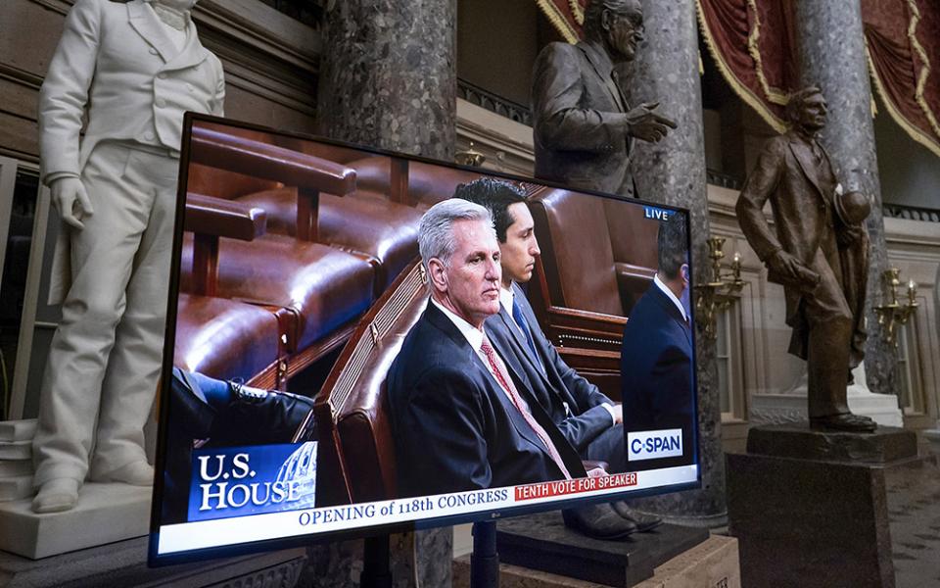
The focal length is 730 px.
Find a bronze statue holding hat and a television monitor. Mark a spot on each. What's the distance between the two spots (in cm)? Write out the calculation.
Bronze statue holding hat: at (813, 257), depth: about 434.2 cm
Television monitor: at (342, 329), depth: about 172.5 cm
Gap in the image plane: about 234.8 cm
Depth gap = 434.2 - 172.5 = 261.7 cm
Distance = sqrt(gap in the image plane^2 + depth gap^2) = sqrt(234.8^2 + 261.7^2) = 351.6 cm
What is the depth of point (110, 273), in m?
2.338
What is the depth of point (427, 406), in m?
1.792
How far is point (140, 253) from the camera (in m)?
2.479
